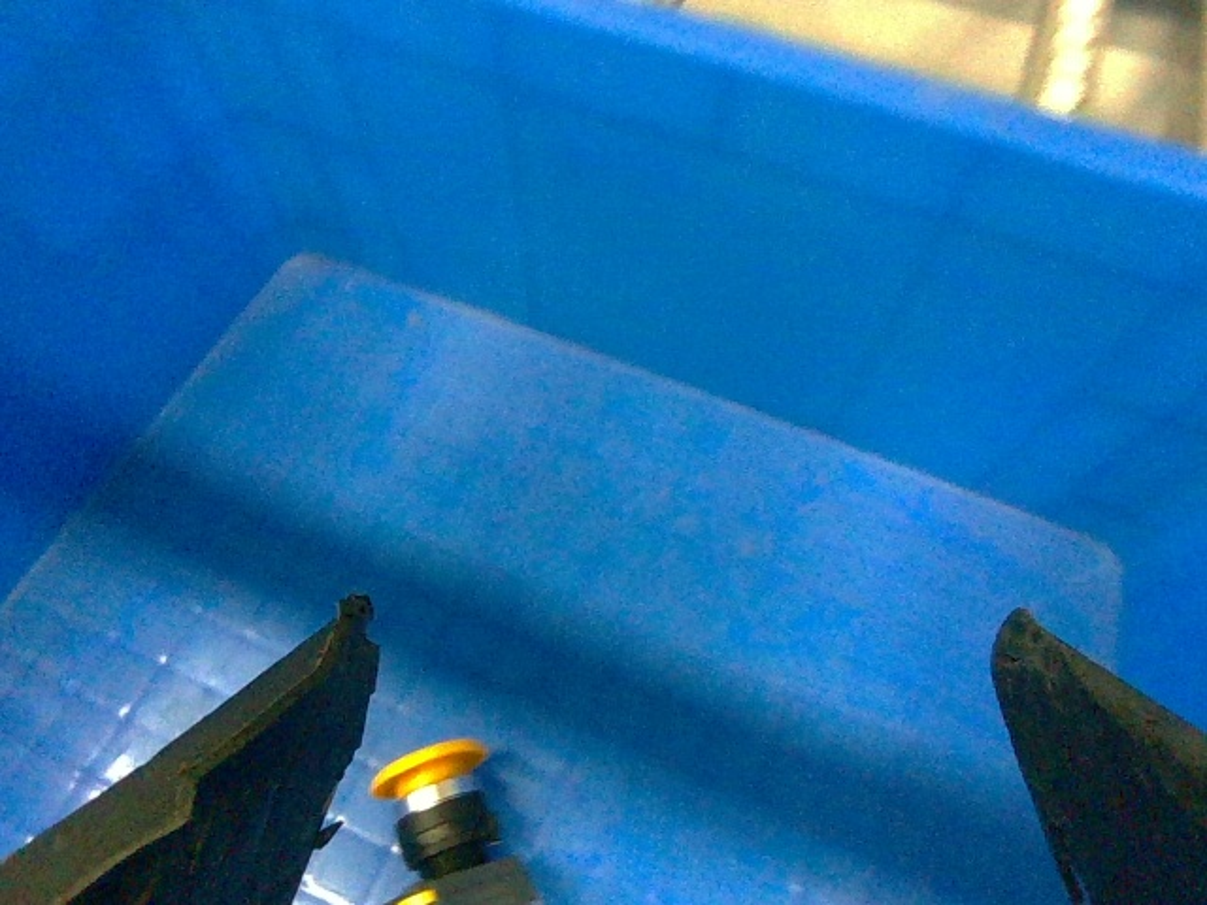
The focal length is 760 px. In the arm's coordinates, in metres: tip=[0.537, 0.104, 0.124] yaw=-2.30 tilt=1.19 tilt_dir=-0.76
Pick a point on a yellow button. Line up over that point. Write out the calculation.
Yellow button: pixel (438, 802)
Where the gripper would land: (596, 887)
Error right in the image ≈ -0.050 m
Error up in the image ≈ 0.017 m
Image right, in the arm's axes = (cos(yaw), sin(yaw)) = (cos(-2.30), sin(-2.30)) = (-0.666, -0.746)
Image up, in the arm's axes = (-sin(yaw), cos(yaw)) = (0.746, -0.666)
Move = error right × image right + error up × image up = -0.050 × (-0.666, -0.746) + 0.017 × (0.746, -0.666) = (0.046, 0.026) m
New position = tip + move = (0.537, 0.104) + (0.046, 0.026) = (0.583, 0.130) m
Distance to move = √(0.046² + 0.026²) = 0.053 m
Already lined up (within 0.02 m)? 0.053 ≥ 0.02, so no
